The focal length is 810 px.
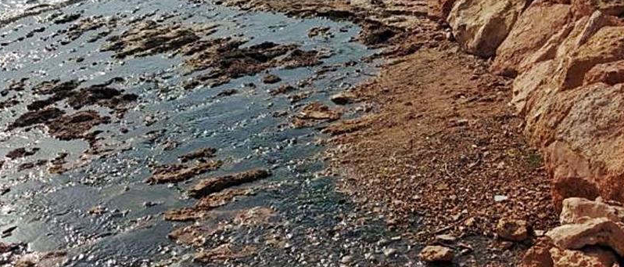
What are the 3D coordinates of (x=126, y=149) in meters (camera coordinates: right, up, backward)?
(-2.05, -0.17, -8.86)

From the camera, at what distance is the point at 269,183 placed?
25.5 feet

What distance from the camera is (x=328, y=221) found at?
6983mm

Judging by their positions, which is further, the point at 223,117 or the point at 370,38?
the point at 370,38

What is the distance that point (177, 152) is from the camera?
8.68m

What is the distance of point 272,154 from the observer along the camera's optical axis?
8.39 meters

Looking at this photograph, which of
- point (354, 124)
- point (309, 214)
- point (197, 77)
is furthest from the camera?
point (197, 77)

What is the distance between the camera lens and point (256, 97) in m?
9.96

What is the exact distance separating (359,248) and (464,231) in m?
0.87

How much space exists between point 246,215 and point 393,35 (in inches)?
210

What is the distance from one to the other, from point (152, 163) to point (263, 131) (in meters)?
1.28

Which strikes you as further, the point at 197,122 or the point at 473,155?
the point at 197,122

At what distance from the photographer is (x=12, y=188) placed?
8.21m

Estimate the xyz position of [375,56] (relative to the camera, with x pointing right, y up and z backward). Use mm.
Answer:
(860, 1038, -10980)

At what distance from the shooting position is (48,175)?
8.39 meters

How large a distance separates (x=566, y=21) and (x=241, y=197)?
4525 millimetres

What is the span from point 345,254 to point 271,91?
3.96 metres

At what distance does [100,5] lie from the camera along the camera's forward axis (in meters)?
15.2

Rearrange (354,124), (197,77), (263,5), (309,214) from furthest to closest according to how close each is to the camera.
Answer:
(263,5) → (197,77) → (354,124) → (309,214)

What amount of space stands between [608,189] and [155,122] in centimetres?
525

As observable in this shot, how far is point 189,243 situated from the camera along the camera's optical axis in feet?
22.6

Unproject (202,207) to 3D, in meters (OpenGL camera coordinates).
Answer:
(-1.02, -0.69, -7.47)
